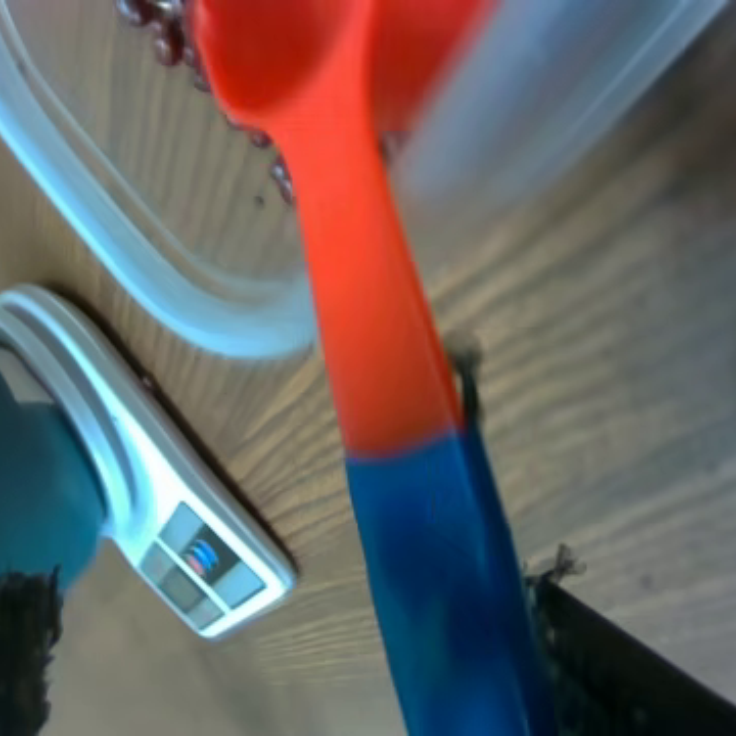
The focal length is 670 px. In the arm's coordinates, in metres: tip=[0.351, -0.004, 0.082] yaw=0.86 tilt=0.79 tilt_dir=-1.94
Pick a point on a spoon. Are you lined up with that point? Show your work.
Spoon: pixel (342, 307)
Where the gripper would land, going straight down: (579, 332)
Error right in the image ≈ 0.000 m
Error up in the image ≈ 0.046 m
Image right, in the arm's axes = (cos(yaw), sin(yaw)) = (cos(0.86), sin(0.86)) = (0.652, 0.758)
Image up, in the arm's axes = (-sin(yaw), cos(yaw)) = (-0.758, 0.652)
Move = error right × image right + error up × image up = 0.000 × (0.652, 0.758) + 0.046 × (-0.758, 0.652) = (-0.035, 0.030) m
New position = tip + move = (0.351, -0.004) + (-0.035, 0.030) = (0.316, 0.026) m
Length of the move = √((-0.035)² + 0.030²) = 0.046 m
Lined up (within 0.02 m)? 0.046 ≥ 0.02, so no
